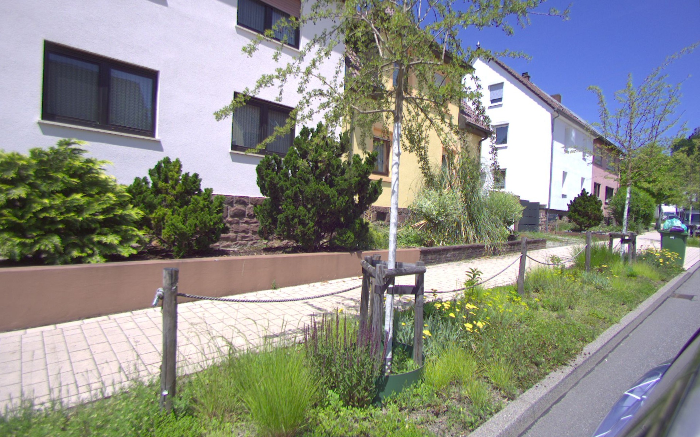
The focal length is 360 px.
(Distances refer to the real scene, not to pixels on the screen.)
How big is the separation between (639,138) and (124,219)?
1107cm

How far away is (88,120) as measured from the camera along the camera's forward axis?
21.5 feet

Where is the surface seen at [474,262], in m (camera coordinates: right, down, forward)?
(3.30, 1.18, 9.20)

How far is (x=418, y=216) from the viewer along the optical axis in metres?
11.9

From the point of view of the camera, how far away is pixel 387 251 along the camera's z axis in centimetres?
755

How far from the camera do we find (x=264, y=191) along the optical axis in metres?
7.17

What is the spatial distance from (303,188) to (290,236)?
0.86 metres

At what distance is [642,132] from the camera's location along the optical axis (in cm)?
889

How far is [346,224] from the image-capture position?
7170mm

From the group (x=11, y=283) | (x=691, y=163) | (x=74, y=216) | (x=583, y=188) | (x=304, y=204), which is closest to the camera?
(x=11, y=283)

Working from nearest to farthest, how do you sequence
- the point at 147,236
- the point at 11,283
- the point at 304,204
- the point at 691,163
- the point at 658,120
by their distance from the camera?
the point at 11,283
the point at 147,236
the point at 304,204
the point at 658,120
the point at 691,163

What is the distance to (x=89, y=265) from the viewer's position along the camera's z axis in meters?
4.15

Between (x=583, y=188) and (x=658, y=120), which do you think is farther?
(x=583, y=188)

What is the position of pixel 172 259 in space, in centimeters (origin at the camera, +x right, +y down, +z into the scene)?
(-263, 65, 551)

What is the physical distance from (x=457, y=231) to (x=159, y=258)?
831 cm

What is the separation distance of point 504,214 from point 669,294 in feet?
19.8

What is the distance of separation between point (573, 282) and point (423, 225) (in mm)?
4950

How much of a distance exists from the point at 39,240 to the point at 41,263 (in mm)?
452

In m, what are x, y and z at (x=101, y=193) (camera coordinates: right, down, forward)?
(-3.41, -0.28, 5.07)

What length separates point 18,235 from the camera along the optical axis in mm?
4127

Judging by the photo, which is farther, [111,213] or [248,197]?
[248,197]

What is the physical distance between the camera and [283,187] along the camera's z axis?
652 cm

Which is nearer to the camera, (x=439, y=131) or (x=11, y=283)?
(x=439, y=131)
